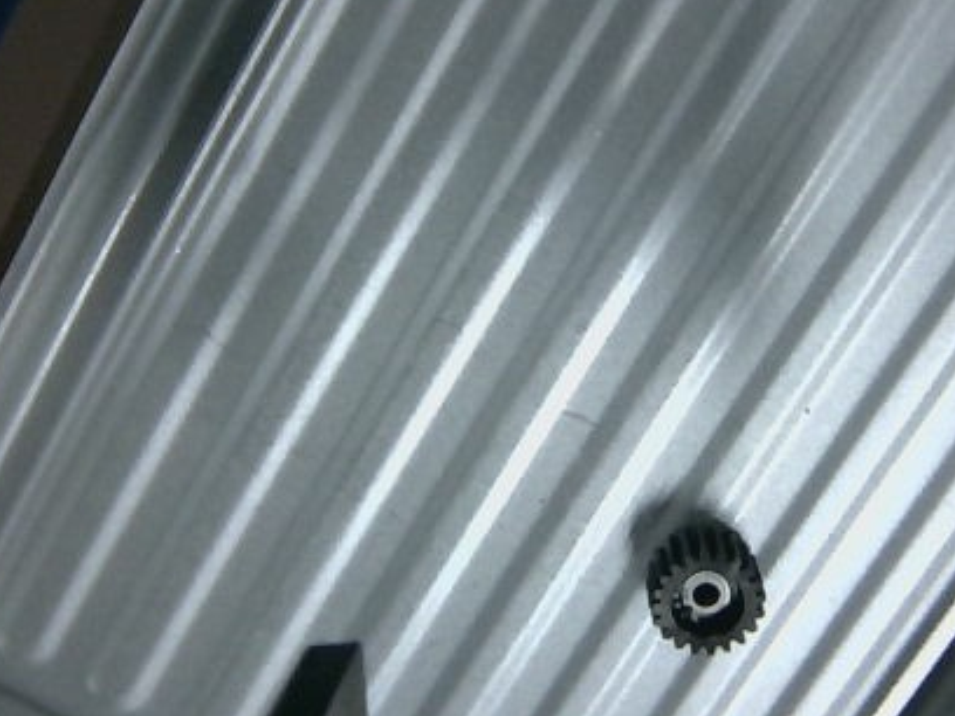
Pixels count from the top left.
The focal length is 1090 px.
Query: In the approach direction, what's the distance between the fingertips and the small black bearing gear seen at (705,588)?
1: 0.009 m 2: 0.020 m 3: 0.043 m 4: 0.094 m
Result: 3
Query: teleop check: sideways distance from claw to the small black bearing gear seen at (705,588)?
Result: 0.006 m right.
